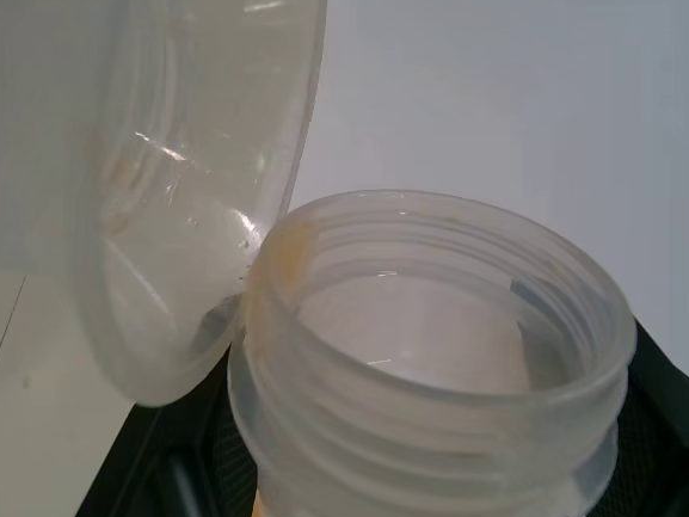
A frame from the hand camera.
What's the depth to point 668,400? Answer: approx. 64 mm
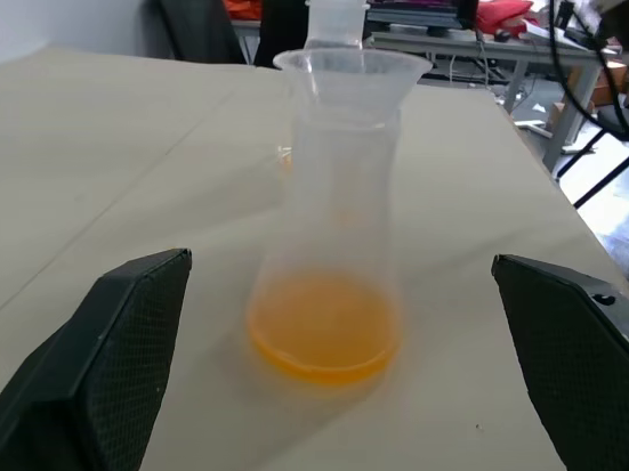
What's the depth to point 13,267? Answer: approx. 285 mm
